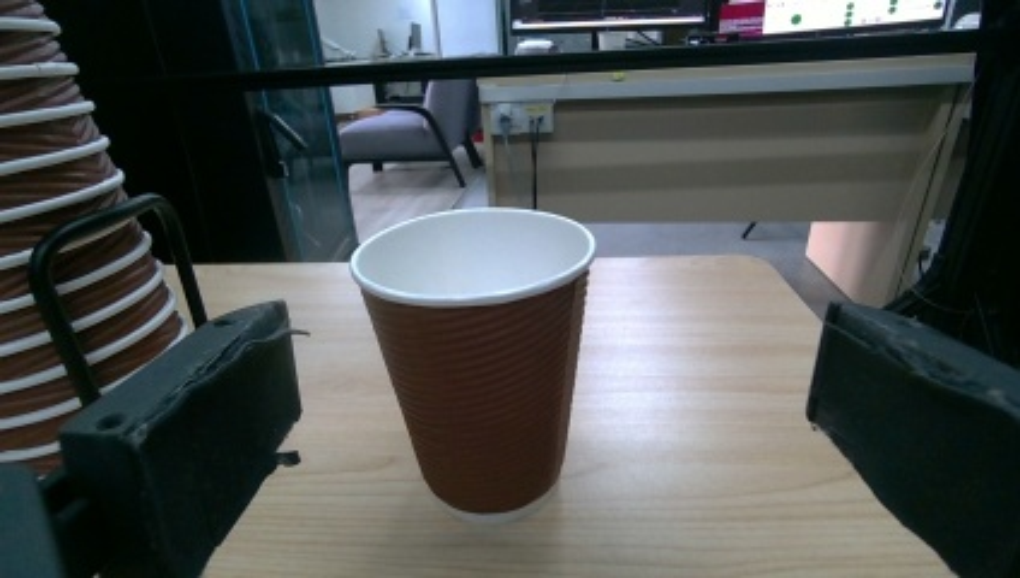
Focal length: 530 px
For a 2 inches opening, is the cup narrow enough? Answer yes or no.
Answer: No.
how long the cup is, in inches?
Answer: close to 4.8 inches
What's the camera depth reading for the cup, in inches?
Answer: The cup sits about 6.5 inches away.
